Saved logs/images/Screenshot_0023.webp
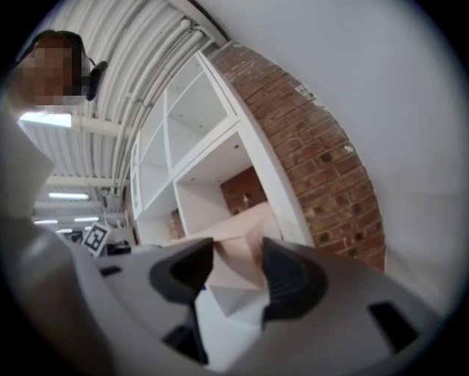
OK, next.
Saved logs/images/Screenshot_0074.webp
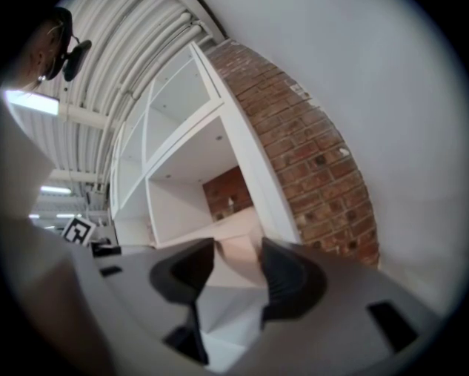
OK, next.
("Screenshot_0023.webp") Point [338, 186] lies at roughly 33.9 centimetres from the camera.
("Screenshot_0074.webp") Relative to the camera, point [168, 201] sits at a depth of 29.5 centimetres.
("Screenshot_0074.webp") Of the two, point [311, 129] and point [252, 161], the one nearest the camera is point [252, 161].
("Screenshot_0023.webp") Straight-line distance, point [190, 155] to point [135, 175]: 69.5 centimetres.
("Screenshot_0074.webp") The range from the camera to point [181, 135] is 19.8 centimetres.
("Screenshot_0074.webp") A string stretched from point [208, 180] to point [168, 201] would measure 18.7 centimetres.
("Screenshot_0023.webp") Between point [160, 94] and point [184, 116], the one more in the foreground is point [184, 116].
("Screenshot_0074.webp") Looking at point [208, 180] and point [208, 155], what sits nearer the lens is point [208, 155].
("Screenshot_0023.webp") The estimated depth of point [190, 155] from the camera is 29.2 centimetres.
